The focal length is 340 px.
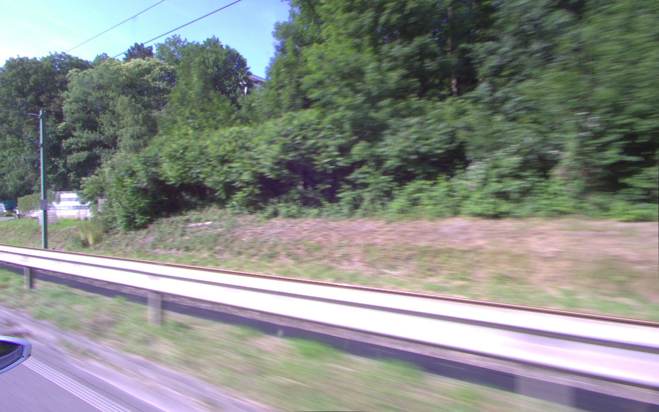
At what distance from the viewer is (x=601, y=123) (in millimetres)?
10412

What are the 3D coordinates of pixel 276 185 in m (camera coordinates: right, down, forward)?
(-2.92, -1.40, 18.57)

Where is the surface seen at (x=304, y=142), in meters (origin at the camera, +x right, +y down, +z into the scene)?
(-1.13, -2.95, 14.83)

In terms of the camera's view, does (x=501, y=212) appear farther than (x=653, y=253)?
Yes

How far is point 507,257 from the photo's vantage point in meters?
9.82

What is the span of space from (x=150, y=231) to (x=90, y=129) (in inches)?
2333

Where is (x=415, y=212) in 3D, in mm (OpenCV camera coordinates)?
(3442, 17, 13491)

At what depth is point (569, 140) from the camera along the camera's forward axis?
1085cm

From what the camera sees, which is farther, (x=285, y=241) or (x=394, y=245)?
(x=285, y=241)

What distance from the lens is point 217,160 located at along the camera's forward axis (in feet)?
58.1

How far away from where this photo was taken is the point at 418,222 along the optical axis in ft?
42.1

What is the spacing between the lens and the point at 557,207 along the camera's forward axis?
36.7 feet

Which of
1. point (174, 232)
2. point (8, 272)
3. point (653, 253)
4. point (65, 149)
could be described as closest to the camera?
point (8, 272)

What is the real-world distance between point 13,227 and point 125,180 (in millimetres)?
18735

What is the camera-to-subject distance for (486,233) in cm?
1098

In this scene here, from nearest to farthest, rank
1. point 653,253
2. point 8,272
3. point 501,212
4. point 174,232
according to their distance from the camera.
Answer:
point 8,272
point 653,253
point 501,212
point 174,232

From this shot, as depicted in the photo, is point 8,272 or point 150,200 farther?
point 150,200

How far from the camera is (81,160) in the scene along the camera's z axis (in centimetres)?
5819

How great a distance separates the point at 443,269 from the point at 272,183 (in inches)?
467

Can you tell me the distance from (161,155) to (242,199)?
6.97 meters

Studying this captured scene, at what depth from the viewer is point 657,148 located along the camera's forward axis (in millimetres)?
10154

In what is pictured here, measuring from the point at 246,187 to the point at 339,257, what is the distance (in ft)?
25.3

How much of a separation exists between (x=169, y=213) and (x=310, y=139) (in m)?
11.3
